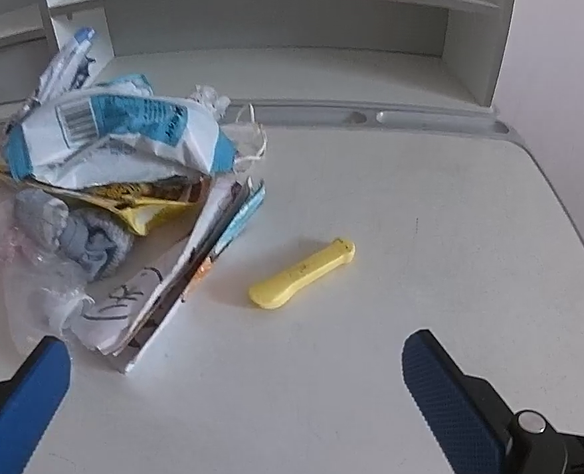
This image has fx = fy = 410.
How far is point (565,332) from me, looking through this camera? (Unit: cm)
23.2cm.
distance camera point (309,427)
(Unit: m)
0.195m.
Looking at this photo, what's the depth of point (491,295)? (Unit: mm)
255mm.
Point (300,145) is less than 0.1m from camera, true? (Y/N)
N.
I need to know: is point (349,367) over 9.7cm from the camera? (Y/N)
Y.
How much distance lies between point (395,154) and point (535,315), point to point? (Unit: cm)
18.6cm.
